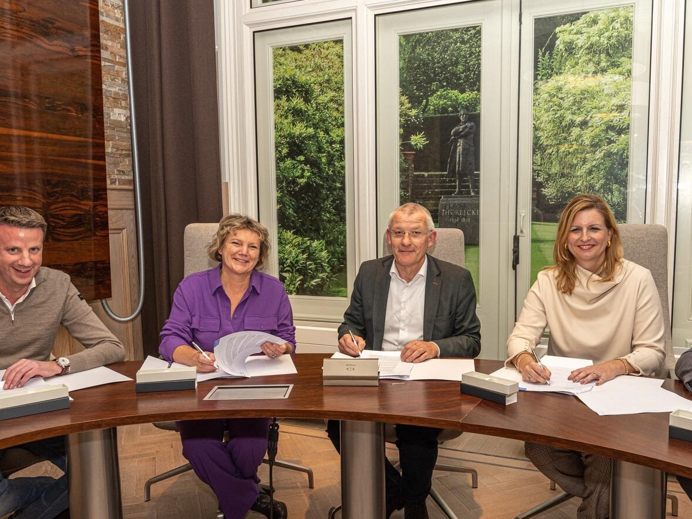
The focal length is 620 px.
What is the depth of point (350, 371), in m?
1.68
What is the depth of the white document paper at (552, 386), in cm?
163.8
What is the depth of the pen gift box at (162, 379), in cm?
163.4
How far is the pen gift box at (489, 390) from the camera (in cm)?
153.0
